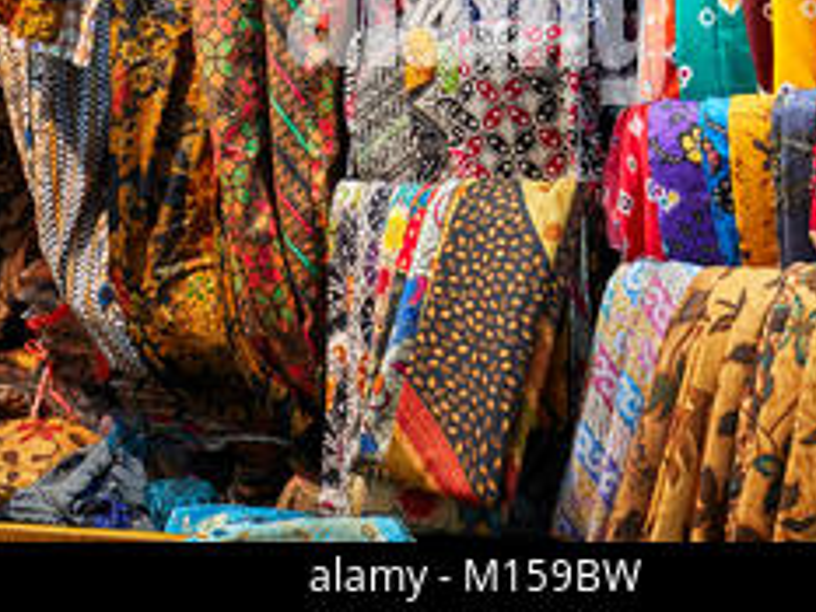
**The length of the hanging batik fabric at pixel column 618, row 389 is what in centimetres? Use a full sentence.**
The physical length of the hanging batik fabric at pixel column 618, row 389 comes to roughly 36 cm.

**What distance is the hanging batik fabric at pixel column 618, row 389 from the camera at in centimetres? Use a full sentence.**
The camera sees the hanging batik fabric at pixel column 618, row 389 at a depth of 258 cm.

